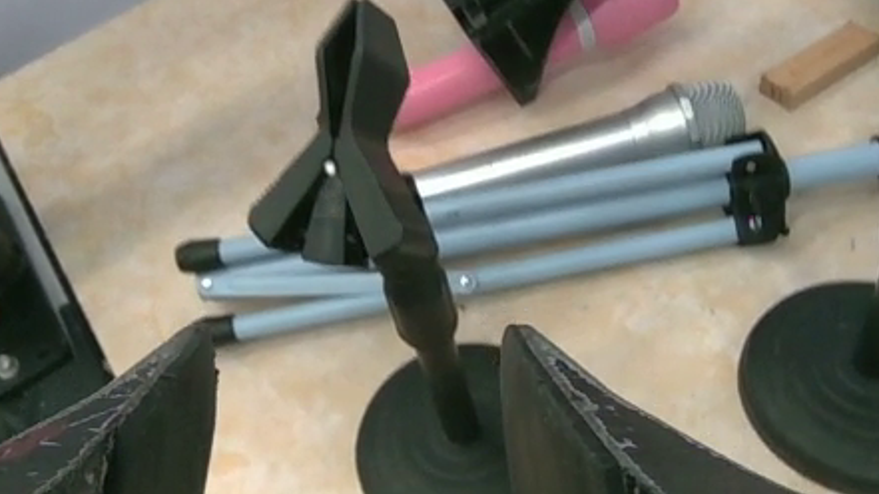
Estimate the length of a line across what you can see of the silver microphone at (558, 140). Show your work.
Real span ≈ 16.2 cm
Edge pixels: (457, 159), (741, 106)
Span in the image = √((741 − 457)² + (159 − 106)²) = 289 px
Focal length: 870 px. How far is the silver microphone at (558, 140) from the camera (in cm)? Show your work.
Depth = focal length × real span / span in the image = 870 × 16.2 / 289 = 48.8 cm
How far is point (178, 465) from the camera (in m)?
0.12
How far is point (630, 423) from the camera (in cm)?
9.9
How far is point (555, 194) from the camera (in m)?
0.45
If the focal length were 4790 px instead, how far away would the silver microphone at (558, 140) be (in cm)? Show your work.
Depth = focal length × real span / span in the image = 4790 × 16.2 / 289 = 268.5 cm
